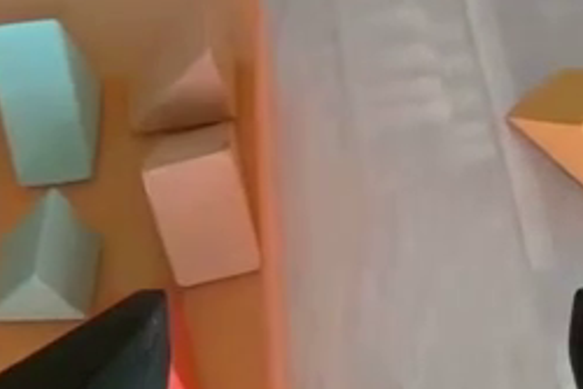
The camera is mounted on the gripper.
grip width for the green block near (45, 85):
0.034m
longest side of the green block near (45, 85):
0.057m
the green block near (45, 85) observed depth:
0.267m
